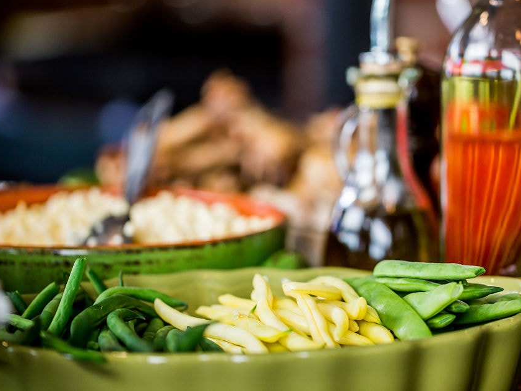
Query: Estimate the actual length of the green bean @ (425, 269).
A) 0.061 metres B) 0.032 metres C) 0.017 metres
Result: A)
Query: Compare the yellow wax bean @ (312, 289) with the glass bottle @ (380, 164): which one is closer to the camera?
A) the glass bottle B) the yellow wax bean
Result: B)
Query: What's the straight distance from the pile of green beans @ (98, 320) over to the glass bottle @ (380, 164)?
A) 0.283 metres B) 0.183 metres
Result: A)
